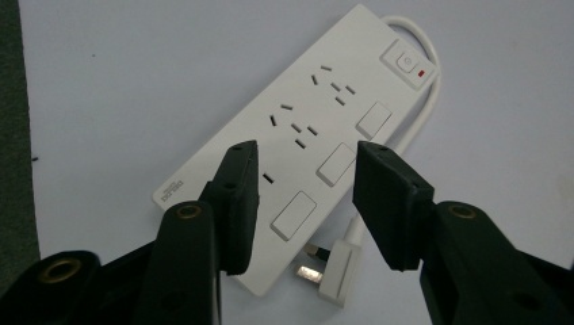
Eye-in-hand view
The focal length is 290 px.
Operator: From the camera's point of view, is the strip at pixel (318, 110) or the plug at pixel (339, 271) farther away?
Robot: The strip.
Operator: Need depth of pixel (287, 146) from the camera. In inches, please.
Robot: 7.4 in.
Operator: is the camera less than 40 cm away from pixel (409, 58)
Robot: Yep.
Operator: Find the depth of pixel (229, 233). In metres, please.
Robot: 0.080 m.
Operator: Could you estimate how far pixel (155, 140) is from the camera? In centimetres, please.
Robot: 19.7 cm.
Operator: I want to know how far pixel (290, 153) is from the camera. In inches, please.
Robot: 7.3 in.
